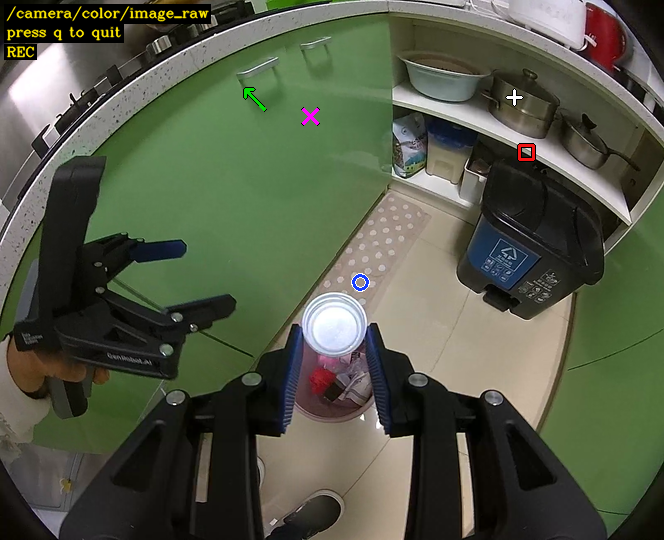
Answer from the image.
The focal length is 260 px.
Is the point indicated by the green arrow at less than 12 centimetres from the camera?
No

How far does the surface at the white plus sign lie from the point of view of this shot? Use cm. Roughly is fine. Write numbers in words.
Forty-eight centimetres

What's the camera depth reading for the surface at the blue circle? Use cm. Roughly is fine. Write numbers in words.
Eighty-seven centimetres

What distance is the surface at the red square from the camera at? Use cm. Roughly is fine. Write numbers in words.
Fifty-three centimetres

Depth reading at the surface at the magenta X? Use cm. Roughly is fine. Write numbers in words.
Forty-three centimetres

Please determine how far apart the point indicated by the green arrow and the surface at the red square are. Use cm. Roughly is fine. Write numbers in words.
Seventy-five centimetres

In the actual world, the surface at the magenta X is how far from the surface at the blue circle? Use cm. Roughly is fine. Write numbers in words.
Fifty-seven centimetres

